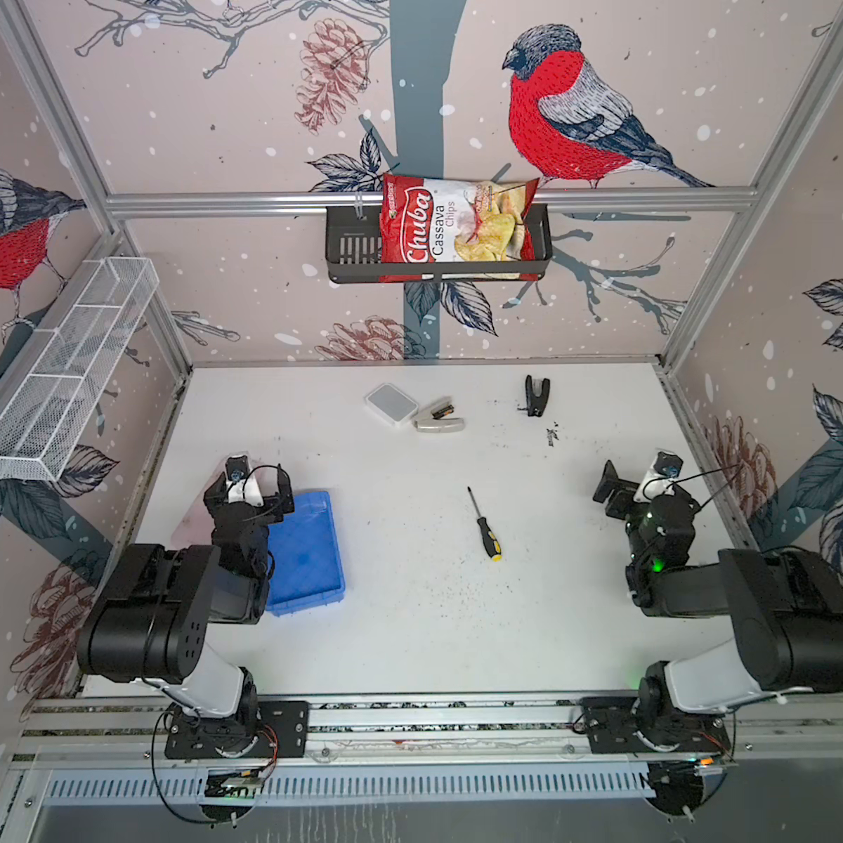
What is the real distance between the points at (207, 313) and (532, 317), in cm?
74.9
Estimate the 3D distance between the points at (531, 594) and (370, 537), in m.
0.302
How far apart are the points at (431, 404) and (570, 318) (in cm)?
38.8
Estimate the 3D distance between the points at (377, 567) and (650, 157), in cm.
87.8
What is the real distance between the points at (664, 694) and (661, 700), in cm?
1.3
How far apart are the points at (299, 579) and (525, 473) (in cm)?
49.0
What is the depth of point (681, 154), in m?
0.907
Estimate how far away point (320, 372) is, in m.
1.258
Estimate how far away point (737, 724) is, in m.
0.753
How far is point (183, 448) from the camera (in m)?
1.099
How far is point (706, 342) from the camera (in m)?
1.183
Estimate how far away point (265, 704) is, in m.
0.766
